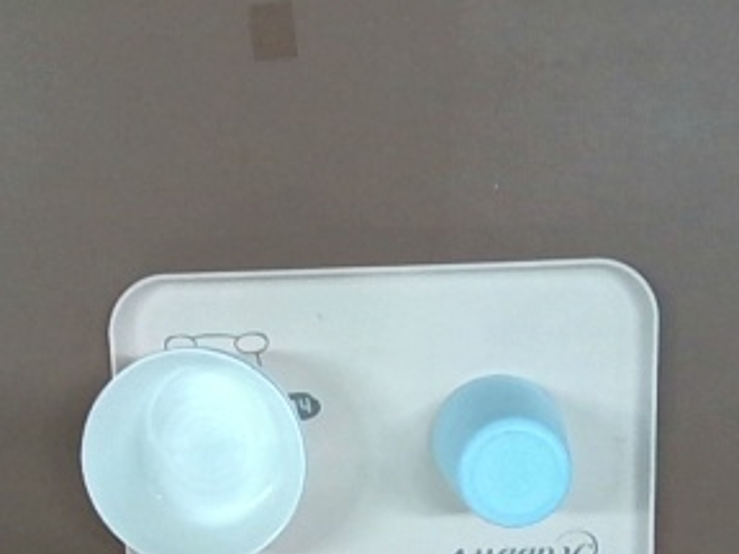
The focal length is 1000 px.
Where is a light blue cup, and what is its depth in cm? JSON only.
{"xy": [499, 429], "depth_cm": 45.3}
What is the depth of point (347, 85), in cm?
53.8
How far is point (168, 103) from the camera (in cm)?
54.6
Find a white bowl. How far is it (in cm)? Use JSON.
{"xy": [191, 450], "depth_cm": 56.2}
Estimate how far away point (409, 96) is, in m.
0.537
